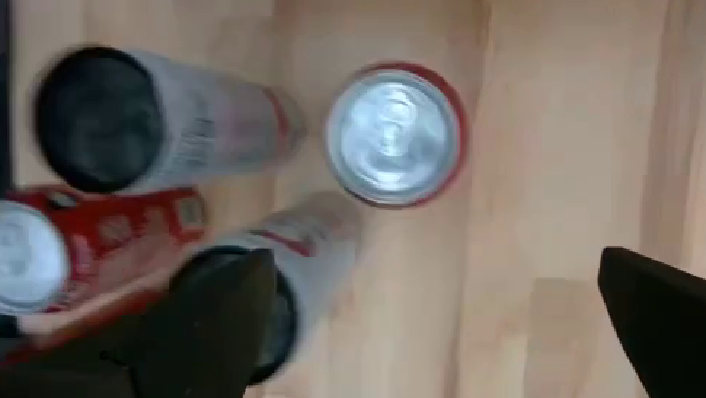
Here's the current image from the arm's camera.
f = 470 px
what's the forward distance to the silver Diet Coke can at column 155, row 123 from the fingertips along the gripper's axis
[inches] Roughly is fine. About 3 inches, forward only.
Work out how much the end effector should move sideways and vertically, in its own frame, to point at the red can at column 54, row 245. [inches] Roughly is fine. Move 7 inches to the left and 2 inches down.
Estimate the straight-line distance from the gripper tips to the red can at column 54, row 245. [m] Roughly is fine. Looks like 0.20 meters.
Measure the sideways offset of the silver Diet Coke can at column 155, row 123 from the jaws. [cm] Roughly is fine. 10 centimeters to the left, more or less.
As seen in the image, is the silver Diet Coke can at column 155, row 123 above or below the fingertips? The silver Diet Coke can at column 155, row 123 appears above the fingertips in the image.
